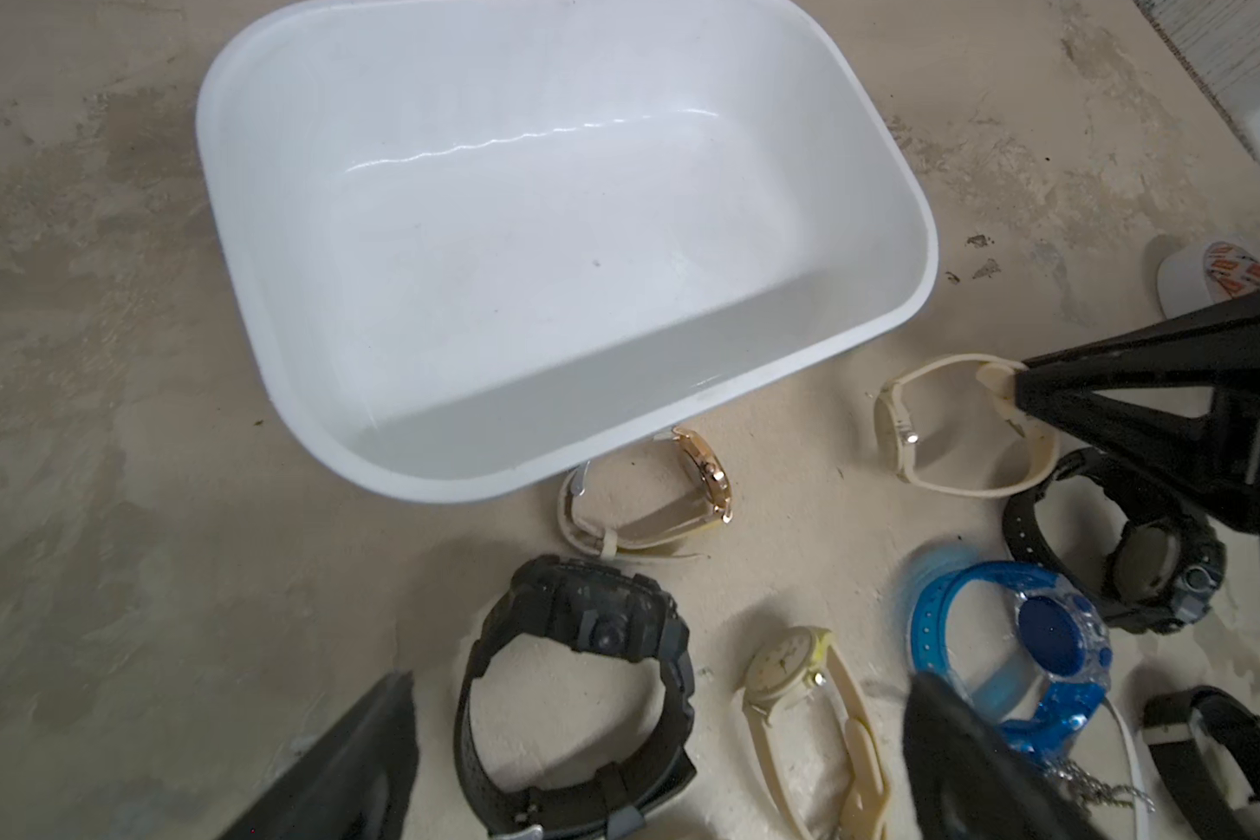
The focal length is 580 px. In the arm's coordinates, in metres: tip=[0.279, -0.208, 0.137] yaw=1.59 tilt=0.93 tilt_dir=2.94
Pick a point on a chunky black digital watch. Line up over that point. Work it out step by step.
Chunky black digital watch: at (588, 619)
Going straight down, the gripper lands at: (563, 673)
Gap right in the image ≈ -0.001 m
Gap up in the image ≈ 0.014 m
Image right, in the arm's axes = (cos(yaw), sin(yaw)) = (cos(1.59), sin(1.59)) = (-0.019, 1.000)
Image up, in the arm's axes = (-sin(yaw), cos(yaw)) = (-1.000, -0.019)
Move = gap right · image right + gap up · image up = -0.001 · (-0.019, 1.000) + 0.014 · (-1.000, -0.019) = (-0.014, -0.001) m
Goal = tip + move = (0.279, -0.208) + (-0.014, -0.001) = (0.265, -0.209) m
Distance to move = √((-0.014)² + (-0.001)²) = 0.014 m
Lined up already (within 0.02 m)? 0.014 < 0.02, so yes
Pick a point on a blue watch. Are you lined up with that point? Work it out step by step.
Blue watch: at (1048, 636)
Going straight down, the gripper lands at: (563, 673)
Gap right in the image ≈ 0.196 m
Gap up in the image ≈ 0.011 m
Image right, in the arm's axes = (cos(yaw), sin(yaw)) = (cos(1.59), sin(1.59)) = (-0.019, 1.000)
Image up, in the arm's axes = (-sin(yaw), cos(yaw)) = (-1.000, -0.019)
Move = gap right · image right + gap up · image up = 0.196 · (-0.019, 1.000) + 0.011 · (-1.000, -0.019) = (-0.015, 0.196) m
Goal = tip + move = (0.279, -0.208) + (-0.015, 0.196) = (0.264, -0.012) m
Distance to move = √((-0.015)² + 0.196²) = 0.197 m
Lined up (within 0.02 m)? 0.197 ≥ 0.02, so no
